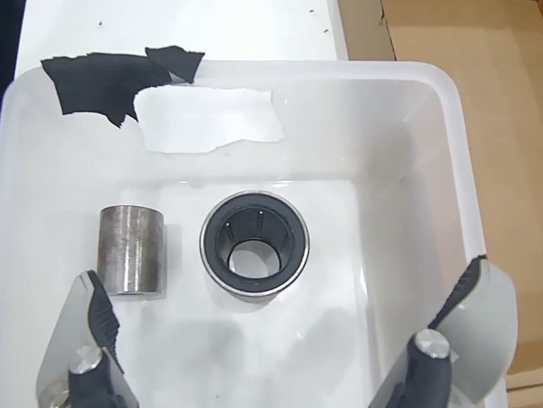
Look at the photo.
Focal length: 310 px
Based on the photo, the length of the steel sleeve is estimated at 5.2 cm.
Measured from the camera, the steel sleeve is 17.8 cm away.
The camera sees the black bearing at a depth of 21.5 cm.
